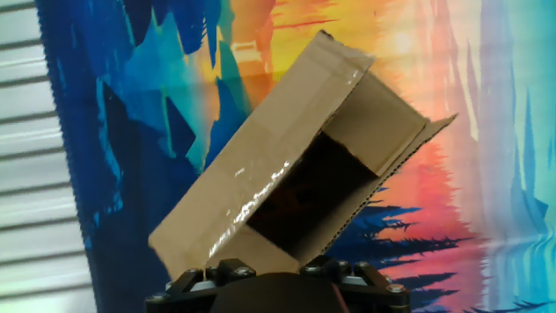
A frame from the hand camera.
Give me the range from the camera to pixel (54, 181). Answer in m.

0.443m.

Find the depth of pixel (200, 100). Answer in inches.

17.2in.

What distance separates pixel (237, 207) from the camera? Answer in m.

0.283m.

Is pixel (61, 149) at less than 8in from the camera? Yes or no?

No.

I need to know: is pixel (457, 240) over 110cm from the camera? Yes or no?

No.

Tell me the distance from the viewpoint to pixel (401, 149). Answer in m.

0.298m.

